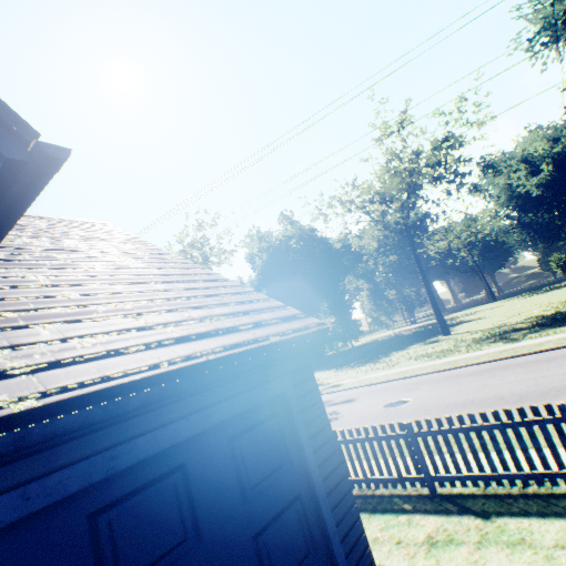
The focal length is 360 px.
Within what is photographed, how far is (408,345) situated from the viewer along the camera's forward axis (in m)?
36.8

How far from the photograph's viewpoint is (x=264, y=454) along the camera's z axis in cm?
409

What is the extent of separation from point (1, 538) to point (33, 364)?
106 cm

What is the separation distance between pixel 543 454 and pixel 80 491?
275 inches

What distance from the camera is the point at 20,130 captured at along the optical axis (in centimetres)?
254

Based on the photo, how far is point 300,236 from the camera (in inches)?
2379

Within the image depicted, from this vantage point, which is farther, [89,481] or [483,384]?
[483,384]

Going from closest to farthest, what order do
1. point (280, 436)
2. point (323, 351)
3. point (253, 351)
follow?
point (253, 351) < point (280, 436) < point (323, 351)

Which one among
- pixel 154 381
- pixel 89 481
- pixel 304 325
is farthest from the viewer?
pixel 304 325

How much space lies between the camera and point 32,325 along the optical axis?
3.12 metres

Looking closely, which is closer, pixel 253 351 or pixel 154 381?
pixel 154 381

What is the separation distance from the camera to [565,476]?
20.4 ft

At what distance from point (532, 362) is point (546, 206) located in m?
71.3

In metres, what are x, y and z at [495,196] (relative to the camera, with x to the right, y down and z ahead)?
(41.39, -17.17, 72.68)

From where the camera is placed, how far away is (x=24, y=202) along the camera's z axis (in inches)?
121

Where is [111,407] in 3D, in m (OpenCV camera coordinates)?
(-1.19, 0.86, 2.43)

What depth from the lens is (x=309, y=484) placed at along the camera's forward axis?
4.51 metres

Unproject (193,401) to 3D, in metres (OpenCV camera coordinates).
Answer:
(-0.89, 1.15, 3.51)

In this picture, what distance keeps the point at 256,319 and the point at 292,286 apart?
2086 inches

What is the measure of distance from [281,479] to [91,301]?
2.98 m

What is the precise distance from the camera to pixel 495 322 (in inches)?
1351

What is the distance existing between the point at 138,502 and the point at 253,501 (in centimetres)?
133

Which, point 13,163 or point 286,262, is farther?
point 286,262
